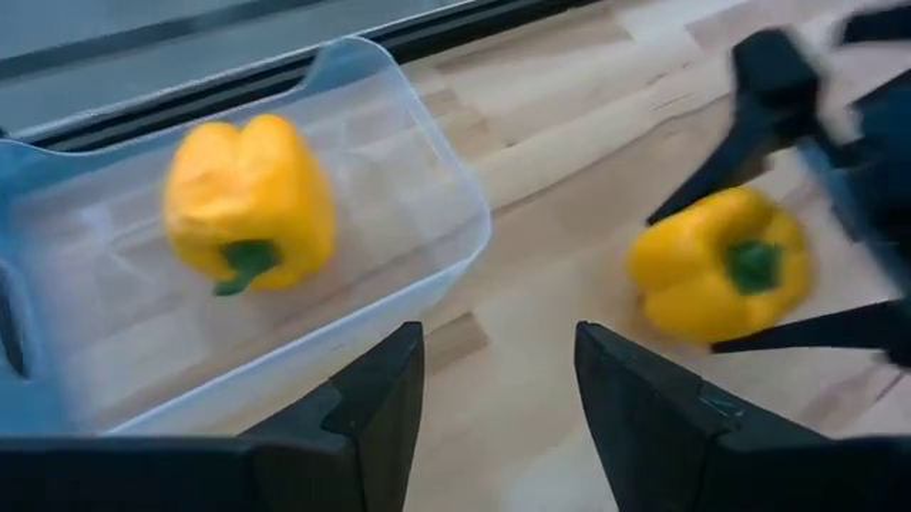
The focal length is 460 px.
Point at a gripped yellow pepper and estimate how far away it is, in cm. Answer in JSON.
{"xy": [719, 262], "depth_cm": 22.1}
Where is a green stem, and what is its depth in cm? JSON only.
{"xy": [251, 255], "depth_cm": 20.9}
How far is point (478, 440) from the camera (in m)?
0.25
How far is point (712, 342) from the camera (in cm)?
23.6
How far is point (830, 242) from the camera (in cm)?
33.2
